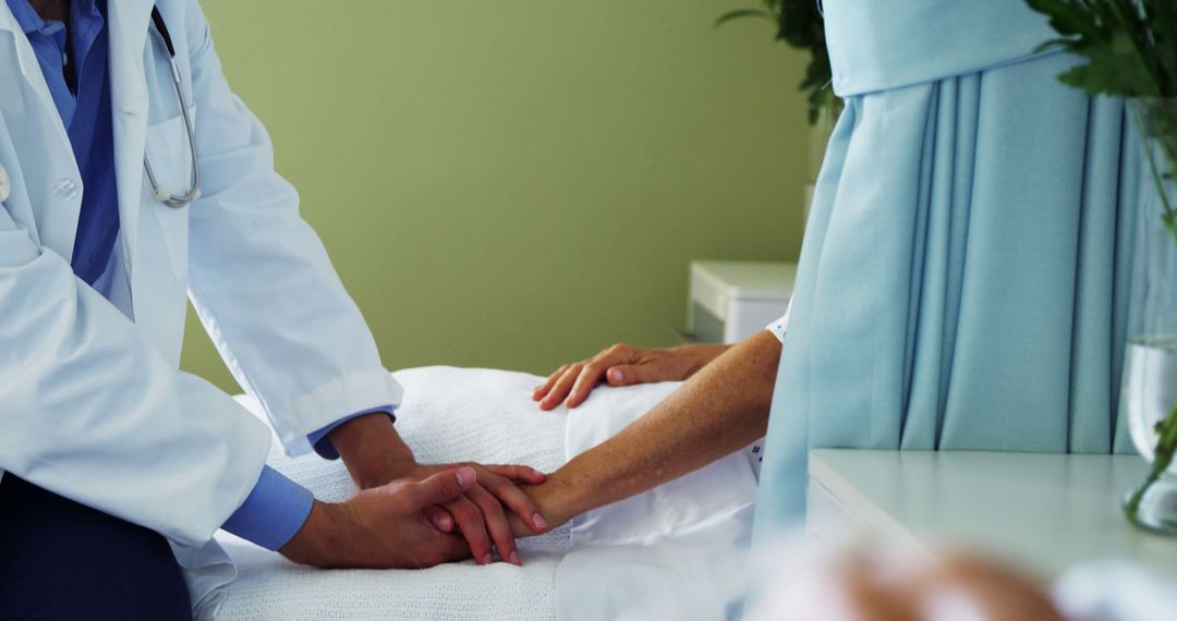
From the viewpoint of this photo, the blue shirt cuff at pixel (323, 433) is 2.13 m away.
